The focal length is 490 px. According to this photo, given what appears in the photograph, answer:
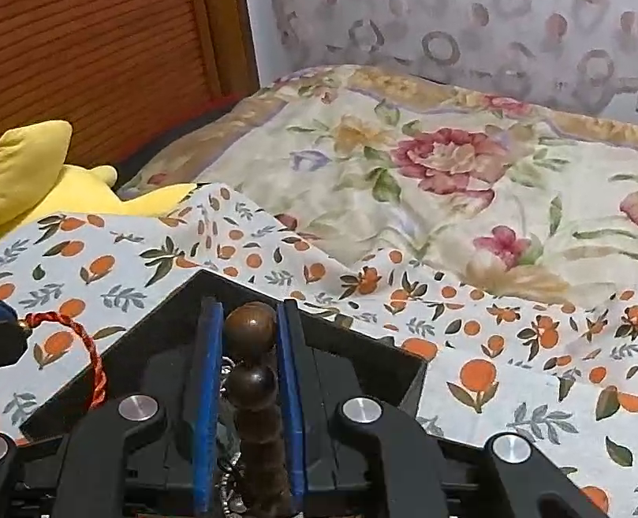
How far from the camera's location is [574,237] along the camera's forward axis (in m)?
0.758

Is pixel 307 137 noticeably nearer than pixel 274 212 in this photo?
No

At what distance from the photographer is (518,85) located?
1762 mm

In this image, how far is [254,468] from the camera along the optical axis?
137 millimetres

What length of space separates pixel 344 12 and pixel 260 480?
2.084 m

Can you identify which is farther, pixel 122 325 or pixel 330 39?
pixel 330 39

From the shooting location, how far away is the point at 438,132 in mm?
1090

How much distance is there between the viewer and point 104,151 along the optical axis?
0.971 meters

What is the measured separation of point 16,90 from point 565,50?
1813 millimetres

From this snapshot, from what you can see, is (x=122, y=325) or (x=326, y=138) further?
(x=326, y=138)

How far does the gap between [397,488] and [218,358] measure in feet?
0.162

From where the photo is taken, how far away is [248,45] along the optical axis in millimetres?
2091

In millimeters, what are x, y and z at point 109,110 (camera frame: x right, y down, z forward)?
(-454, -318, 952)

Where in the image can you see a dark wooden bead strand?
(251,396)

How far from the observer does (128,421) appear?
7.6 cm

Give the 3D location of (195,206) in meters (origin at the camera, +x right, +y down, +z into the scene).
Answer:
(-0.163, -0.068, 0.630)

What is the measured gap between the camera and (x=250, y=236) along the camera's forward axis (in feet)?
2.262

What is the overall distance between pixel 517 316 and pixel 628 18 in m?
1.520
